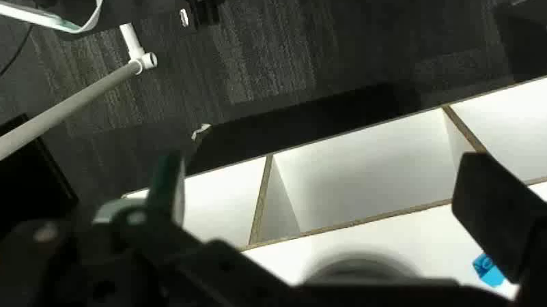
the depth at the spot at pixel (545, 82)? [feet] Return JSON. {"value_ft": 2.7}
Depth to the spot at pixel (33, 105), please. [feet] Return JSON. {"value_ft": 4.9}
Between the spot at pixel (519, 215) and the spot at pixel (296, 111), what's closest to the camera? Return JSON. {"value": "spot at pixel (519, 215)"}
the depth at the spot at pixel (485, 31)? [feet] Return JSON. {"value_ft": 4.2}
What's the z-distance of the spot at pixel (100, 108) from the camera? [feet] Return JSON. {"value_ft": 4.8}
